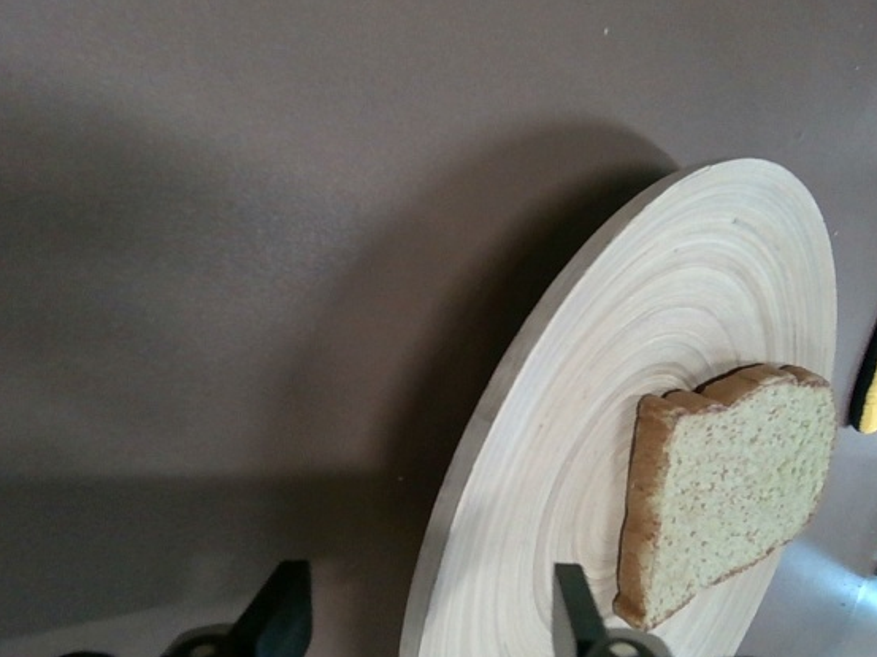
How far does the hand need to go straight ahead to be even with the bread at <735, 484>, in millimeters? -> 147 mm
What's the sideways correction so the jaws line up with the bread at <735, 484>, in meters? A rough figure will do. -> right: 0.15 m
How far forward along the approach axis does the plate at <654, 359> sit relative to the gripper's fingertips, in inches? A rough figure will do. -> 4 in
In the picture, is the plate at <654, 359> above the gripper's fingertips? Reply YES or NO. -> YES
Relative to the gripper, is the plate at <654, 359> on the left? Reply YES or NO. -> NO
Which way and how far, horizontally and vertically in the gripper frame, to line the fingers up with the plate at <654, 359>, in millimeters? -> right: 91 mm / up: 63 mm
